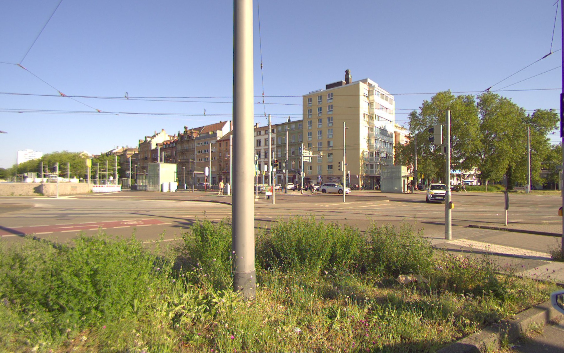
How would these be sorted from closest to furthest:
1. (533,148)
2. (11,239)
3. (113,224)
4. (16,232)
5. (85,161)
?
(11,239) < (16,232) < (113,224) < (85,161) < (533,148)

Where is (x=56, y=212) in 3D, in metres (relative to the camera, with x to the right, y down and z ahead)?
(-10.72, 1.53, 13.61)

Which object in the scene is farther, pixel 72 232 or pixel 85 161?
pixel 85 161

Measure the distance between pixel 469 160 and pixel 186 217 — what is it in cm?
6249

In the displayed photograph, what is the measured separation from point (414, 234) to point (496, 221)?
158 inches

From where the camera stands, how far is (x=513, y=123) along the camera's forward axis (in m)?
56.7

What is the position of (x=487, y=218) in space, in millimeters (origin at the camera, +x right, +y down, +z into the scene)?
(8428, 1590, 11989)

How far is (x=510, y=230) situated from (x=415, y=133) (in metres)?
60.4

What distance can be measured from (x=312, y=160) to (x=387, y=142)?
1952cm

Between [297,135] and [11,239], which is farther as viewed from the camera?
[297,135]

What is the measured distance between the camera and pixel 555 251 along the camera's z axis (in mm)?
5817

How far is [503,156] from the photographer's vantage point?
183ft

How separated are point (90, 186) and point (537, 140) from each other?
79.3 metres

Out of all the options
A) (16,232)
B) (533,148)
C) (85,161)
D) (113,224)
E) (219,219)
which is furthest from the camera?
(533,148)

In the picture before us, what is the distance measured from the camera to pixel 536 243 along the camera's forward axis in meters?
7.08

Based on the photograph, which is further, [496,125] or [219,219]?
[496,125]

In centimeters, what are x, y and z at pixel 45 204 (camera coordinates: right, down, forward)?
(-1474, 155, 1786)

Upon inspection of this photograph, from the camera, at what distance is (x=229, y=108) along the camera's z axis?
3.54 meters

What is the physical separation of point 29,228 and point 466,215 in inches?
642

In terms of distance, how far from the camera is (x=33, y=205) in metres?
17.6

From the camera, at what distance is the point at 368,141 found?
66535 millimetres

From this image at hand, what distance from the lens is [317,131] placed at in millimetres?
70642

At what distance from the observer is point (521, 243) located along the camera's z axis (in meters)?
7.26
